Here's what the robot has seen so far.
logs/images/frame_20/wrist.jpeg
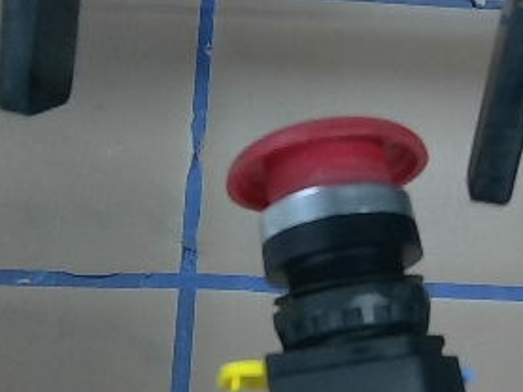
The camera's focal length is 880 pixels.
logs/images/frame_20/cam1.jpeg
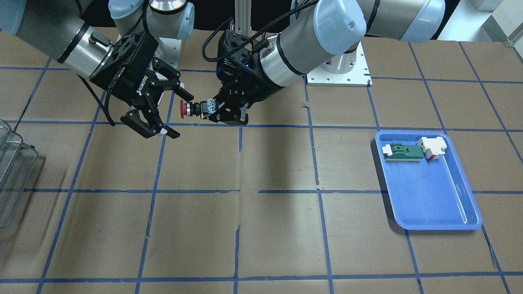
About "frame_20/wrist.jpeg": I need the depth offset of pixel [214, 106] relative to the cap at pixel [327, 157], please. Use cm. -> 36.3
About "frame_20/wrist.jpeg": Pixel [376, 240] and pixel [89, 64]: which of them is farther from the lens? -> pixel [89, 64]
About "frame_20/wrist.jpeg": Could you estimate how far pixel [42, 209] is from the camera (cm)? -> 49.1
